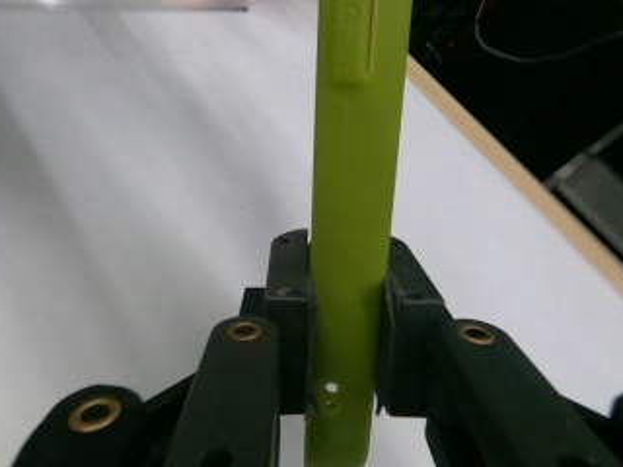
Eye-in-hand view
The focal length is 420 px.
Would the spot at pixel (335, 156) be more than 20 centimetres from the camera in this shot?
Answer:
no
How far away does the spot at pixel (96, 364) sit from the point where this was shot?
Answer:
about 14.2 centimetres
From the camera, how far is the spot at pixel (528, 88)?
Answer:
about 125.3 centimetres
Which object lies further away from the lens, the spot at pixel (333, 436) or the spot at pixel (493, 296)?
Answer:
the spot at pixel (493, 296)
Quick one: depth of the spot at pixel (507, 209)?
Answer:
about 32.9 centimetres
